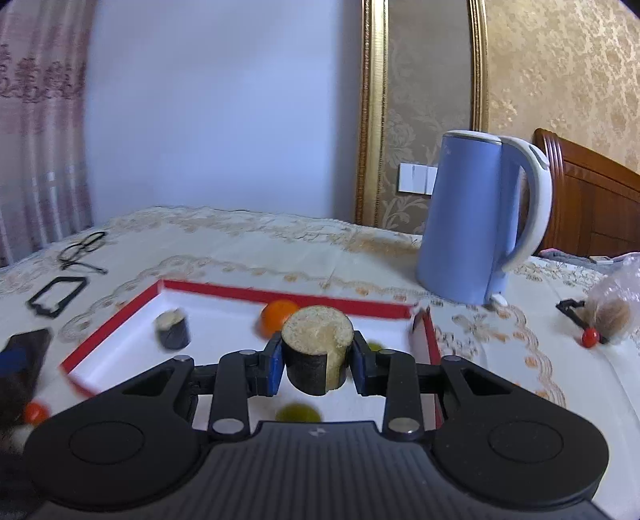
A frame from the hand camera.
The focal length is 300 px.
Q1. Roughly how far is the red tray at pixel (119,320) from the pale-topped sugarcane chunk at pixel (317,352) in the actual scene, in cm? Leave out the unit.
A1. 26.7

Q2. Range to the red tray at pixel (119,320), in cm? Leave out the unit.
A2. 27.2

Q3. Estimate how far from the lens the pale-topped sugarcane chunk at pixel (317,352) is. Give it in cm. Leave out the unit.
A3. 11.7

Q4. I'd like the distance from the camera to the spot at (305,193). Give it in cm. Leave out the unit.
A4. 101.8

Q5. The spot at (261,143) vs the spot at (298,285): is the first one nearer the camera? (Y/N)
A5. N

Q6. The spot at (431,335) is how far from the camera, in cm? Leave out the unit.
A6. 26.6

